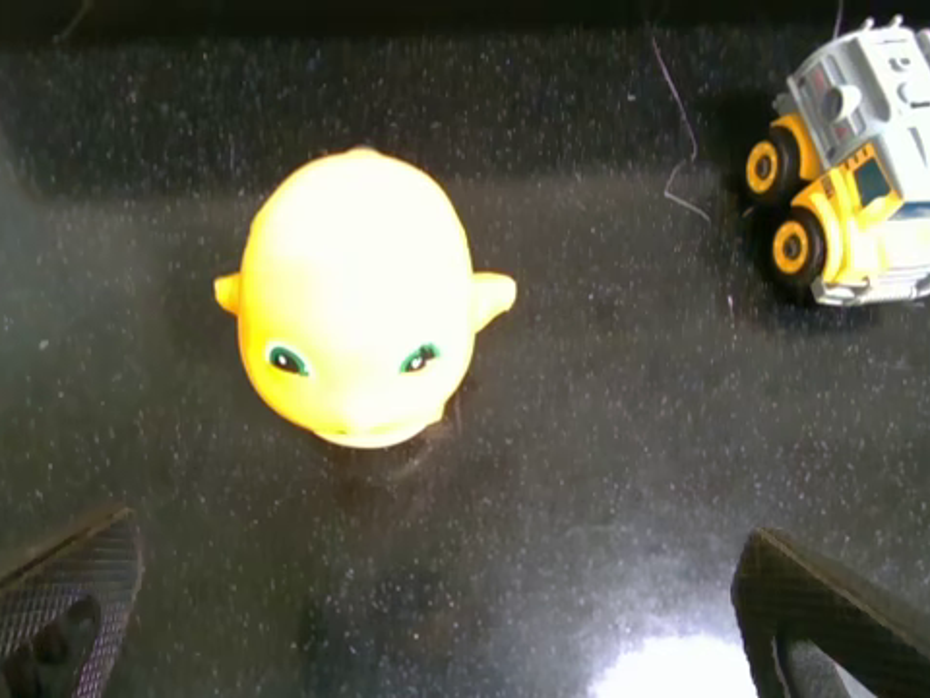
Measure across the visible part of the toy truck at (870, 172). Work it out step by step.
Real size ≈ 11.0 cm
Opposite edges: (833, 42), (906, 299)
Size in pixels = √((906 - 833)² + (299 - 42)²) = 267 px
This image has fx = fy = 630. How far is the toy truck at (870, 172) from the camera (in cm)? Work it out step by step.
Distance = focal length · real size / size in pixels = 630 · 11.0 / 267 = 26.0 cm
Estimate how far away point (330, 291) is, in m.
0.131
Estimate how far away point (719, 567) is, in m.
0.244
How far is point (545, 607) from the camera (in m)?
0.238
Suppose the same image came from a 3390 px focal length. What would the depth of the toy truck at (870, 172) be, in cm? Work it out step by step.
Distance = focal length · real size / size in pixels = 3390 · 11.0 / 267 = 139.7 cm
